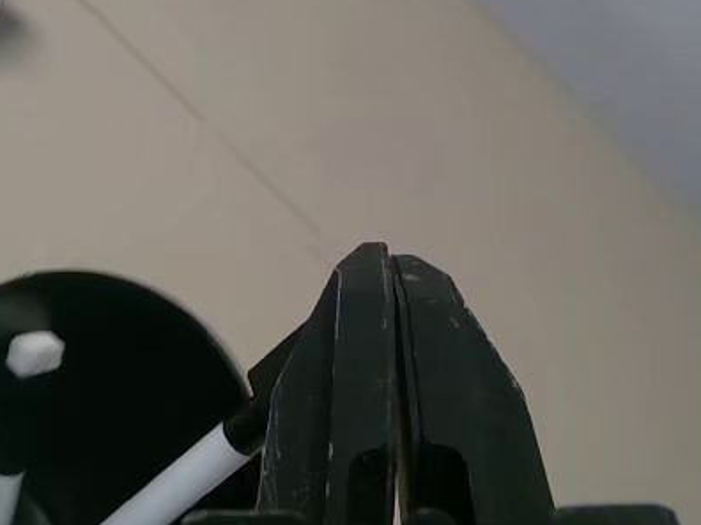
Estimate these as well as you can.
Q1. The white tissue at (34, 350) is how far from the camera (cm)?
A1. 18.0 cm

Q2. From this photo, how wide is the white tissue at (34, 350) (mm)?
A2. 14 mm

